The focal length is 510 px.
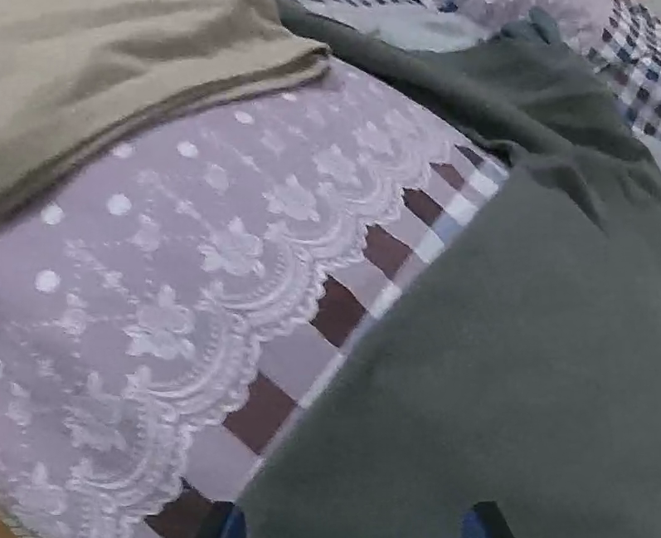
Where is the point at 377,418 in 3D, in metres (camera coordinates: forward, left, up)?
(0.178, -0.017, -0.054)

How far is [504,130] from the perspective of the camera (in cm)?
37.5

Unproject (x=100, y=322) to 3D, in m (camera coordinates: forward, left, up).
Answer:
(0.168, 0.082, -0.016)

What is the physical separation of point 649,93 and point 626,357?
0.755 m

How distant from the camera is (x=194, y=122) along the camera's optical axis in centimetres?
22.8

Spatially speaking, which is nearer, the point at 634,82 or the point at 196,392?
the point at 196,392

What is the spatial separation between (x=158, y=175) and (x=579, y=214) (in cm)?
27.9

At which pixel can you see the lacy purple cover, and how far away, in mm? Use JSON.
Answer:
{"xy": [161, 305], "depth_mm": 177}

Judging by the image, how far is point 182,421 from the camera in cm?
16.1

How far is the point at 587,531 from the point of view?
0.565ft

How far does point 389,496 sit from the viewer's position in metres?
0.164

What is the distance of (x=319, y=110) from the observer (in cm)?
27.8

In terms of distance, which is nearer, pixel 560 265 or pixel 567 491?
pixel 567 491

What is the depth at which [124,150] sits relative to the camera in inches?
8.05

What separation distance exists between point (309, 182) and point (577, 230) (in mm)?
193

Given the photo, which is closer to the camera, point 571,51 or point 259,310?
point 259,310

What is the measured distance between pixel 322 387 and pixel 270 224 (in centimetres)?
7.1

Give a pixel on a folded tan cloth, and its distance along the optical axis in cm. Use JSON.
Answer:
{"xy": [26, 56], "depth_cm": 20.2}

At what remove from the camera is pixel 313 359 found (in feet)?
0.608
